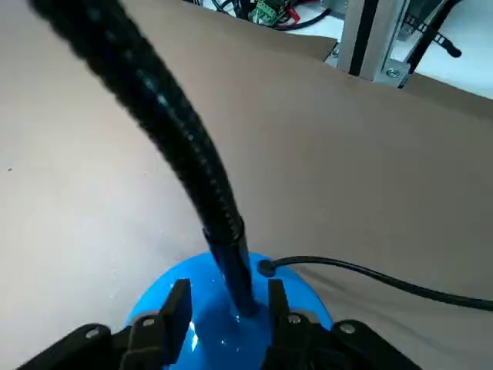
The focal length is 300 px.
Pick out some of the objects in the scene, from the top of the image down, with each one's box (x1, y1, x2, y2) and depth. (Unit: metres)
green circuit connector: [250, 0, 282, 26], 0.359 m
blue desk lamp: [30, 0, 332, 370], 0.172 m

